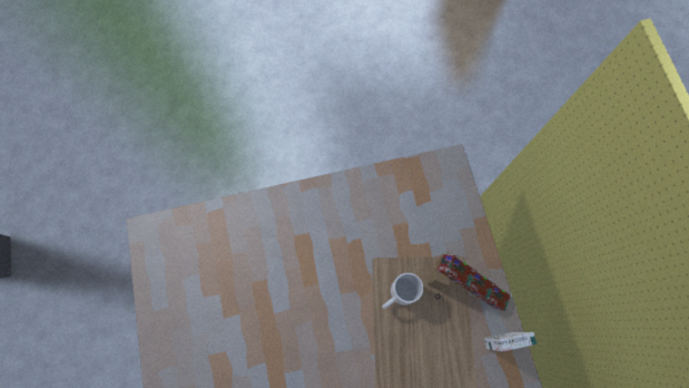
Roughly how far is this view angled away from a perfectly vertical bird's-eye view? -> 18 deg.
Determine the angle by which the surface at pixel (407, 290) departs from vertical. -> 90 deg.
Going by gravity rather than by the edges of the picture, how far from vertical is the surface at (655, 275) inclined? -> 0 deg.
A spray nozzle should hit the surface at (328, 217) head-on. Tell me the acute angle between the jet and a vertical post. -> 0 deg.
